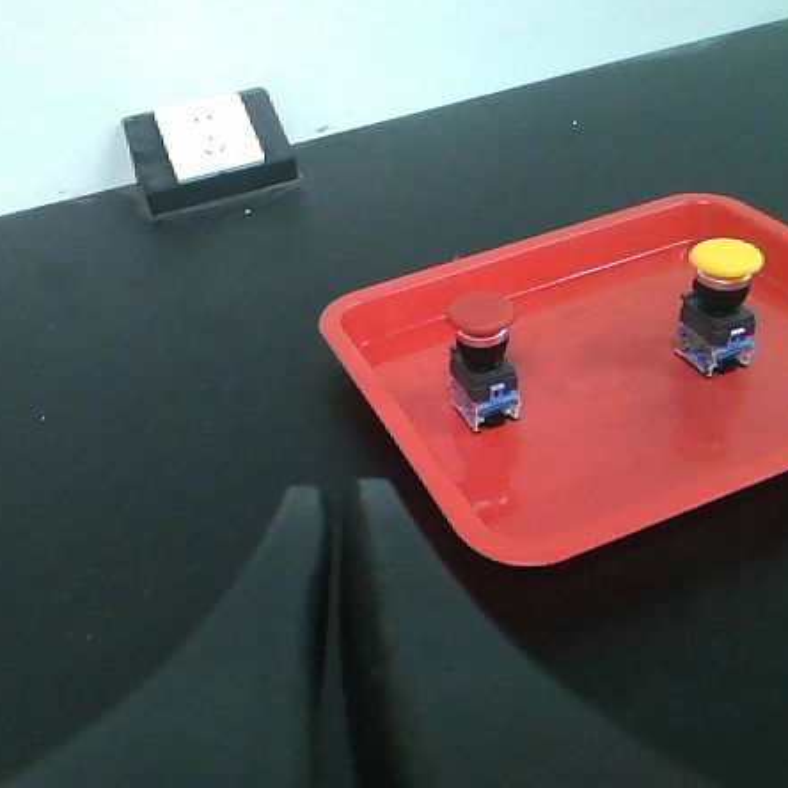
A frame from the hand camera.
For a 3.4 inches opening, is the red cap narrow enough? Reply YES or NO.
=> YES
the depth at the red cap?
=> 19.1 inches
